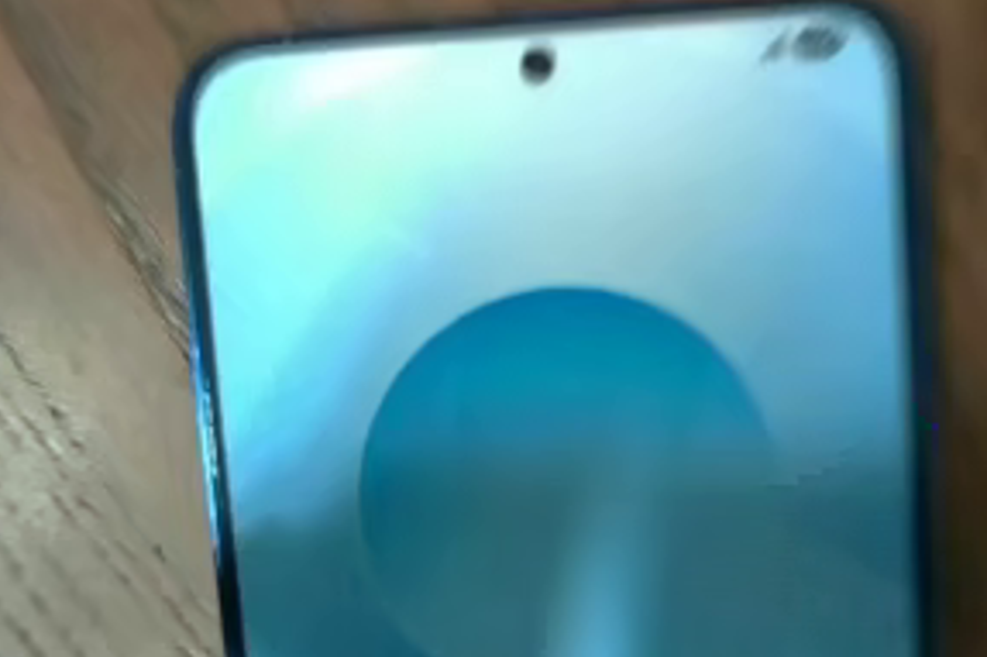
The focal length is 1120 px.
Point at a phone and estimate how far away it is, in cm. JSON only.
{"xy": [558, 228], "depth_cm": 11.9}
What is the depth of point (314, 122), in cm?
11.8
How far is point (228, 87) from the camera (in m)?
0.118
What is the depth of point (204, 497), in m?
0.127
